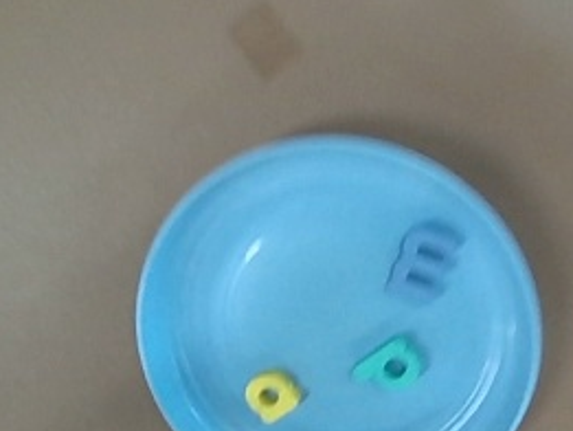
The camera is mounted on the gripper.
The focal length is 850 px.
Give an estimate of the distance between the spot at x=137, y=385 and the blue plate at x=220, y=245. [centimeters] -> 10.0 cm
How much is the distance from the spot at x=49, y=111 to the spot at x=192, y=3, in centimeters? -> 9.1 cm
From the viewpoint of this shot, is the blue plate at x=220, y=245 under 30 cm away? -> no
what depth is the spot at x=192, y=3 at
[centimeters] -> 41.0 cm
